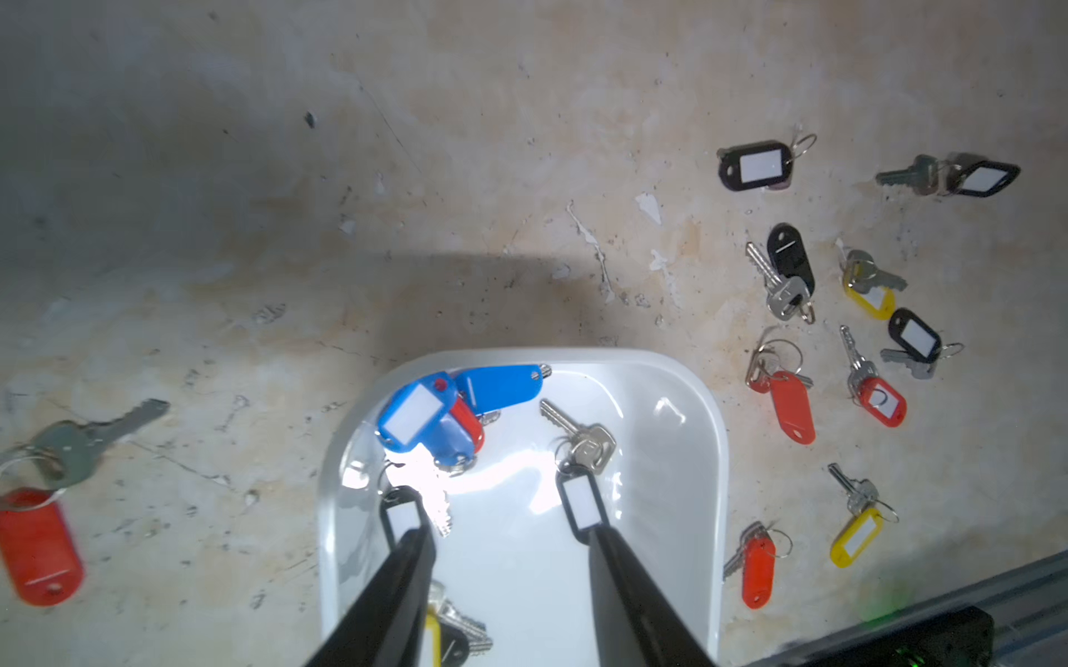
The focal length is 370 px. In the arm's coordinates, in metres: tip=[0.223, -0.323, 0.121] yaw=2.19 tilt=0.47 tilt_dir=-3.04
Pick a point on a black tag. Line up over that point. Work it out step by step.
Black tag: at (580, 507)
Where the gripper would land: (475, 430)
Offset right in the image ~ 0.061 m
Offset up in the image ~ -0.051 m
Image right, in the arm's axes = (cos(yaw), sin(yaw)) = (cos(2.19), sin(2.19)) = (-0.580, 0.814)
Image up, in the arm's axes = (-sin(yaw), cos(yaw)) = (-0.814, -0.580)
Move = offset right * image right + offset up * image up = 0.061 * (-0.580, 0.814) + (-0.051) * (-0.814, -0.580) = (0.006, 0.079) m
Target = tip + move = (0.223, -0.323) + (0.006, 0.079) = (0.229, -0.244) m
Length of the move = sqrt(0.006**2 + 0.079**2) = 0.079 m
Lined up before moving (within 0.02 m)? 0.079 >= 0.02, so no
